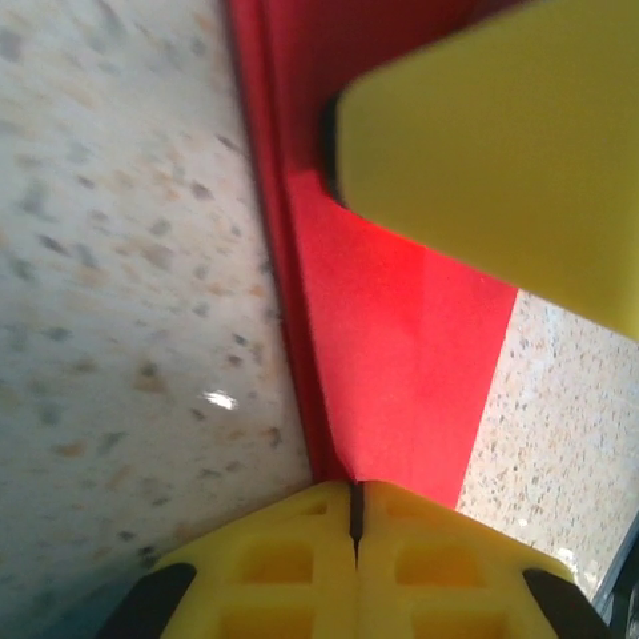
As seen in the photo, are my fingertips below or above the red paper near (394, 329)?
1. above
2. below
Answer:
2. below
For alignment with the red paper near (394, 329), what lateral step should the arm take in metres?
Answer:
0.007 m right
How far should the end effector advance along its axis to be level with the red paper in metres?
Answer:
0.021 m
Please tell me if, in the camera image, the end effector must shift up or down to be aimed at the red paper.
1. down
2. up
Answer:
2. up
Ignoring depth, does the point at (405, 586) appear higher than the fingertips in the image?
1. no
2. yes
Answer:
1. no
